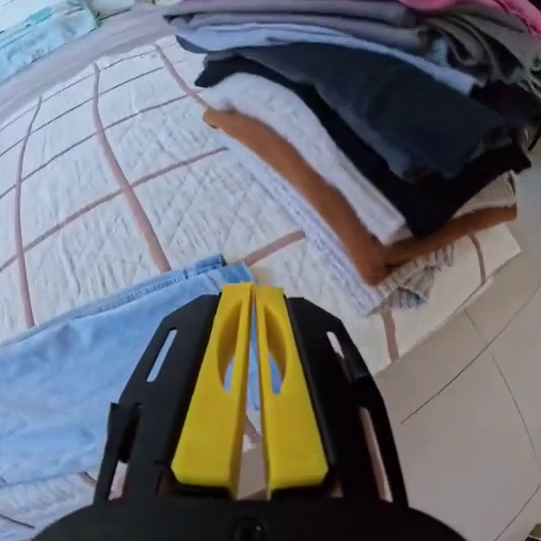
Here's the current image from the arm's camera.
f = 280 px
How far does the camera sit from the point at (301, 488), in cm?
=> 5.2 cm
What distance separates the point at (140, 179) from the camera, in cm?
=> 38.5 cm
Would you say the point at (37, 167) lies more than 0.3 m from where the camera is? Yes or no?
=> yes
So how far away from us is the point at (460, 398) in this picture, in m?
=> 0.881 m
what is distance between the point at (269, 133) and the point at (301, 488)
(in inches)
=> 12.3 in
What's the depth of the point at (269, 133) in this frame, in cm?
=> 29.2 cm
